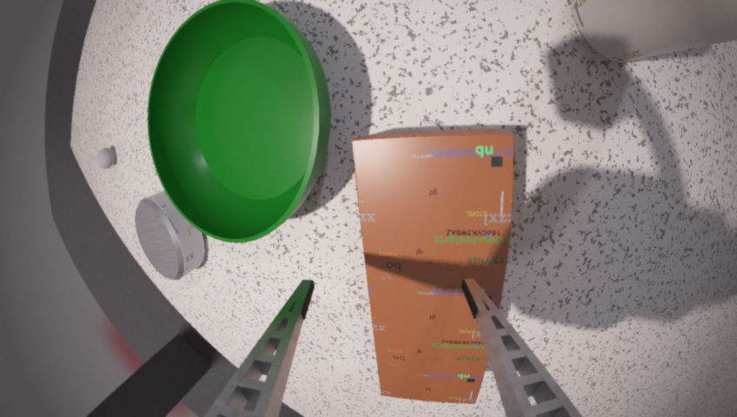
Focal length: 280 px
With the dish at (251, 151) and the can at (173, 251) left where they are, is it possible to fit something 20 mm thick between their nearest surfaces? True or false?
true
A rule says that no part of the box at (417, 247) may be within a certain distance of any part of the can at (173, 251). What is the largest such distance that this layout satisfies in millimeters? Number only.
168
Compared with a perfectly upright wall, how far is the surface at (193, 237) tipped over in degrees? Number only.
0
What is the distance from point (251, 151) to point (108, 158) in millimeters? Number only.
249
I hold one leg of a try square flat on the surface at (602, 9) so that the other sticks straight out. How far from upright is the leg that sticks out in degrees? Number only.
90
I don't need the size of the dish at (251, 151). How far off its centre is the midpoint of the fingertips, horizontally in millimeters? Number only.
130
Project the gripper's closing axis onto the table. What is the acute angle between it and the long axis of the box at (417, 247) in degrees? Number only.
85
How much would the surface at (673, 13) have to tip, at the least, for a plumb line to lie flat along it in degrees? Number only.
0
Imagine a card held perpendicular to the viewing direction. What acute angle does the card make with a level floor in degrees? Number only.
25
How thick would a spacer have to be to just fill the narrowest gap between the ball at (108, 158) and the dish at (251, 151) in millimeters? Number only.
176
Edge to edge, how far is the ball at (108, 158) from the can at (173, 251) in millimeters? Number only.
109
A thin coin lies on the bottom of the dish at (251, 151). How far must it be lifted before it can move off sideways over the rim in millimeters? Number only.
37
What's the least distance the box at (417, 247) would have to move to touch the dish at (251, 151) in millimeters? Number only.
14
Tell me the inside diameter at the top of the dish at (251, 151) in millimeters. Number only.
142
